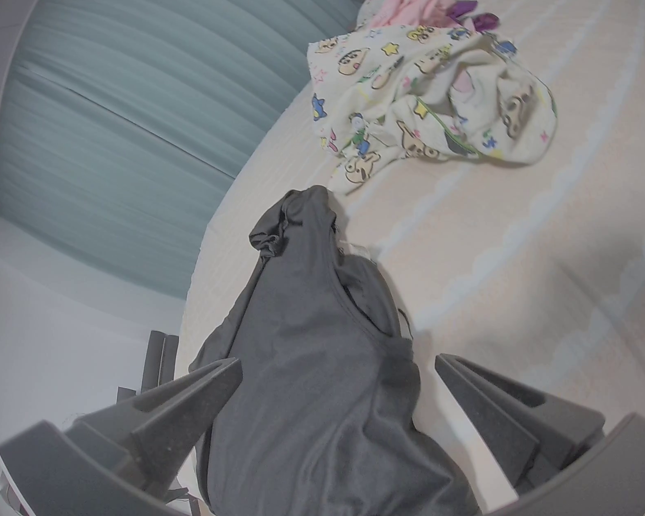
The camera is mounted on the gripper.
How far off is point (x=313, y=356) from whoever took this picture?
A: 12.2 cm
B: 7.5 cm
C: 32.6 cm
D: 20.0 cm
D: 20.0 cm
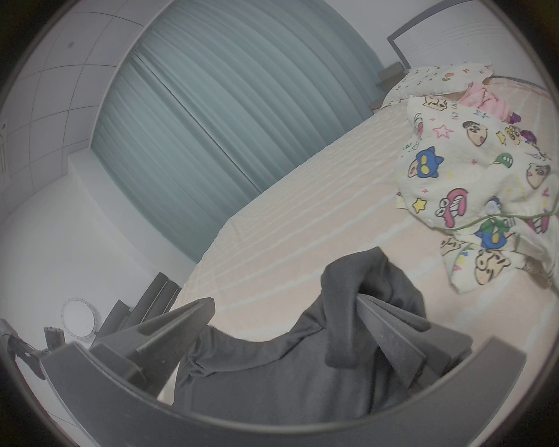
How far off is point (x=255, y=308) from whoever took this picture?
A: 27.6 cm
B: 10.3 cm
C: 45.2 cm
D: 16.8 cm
A: 27.6 cm
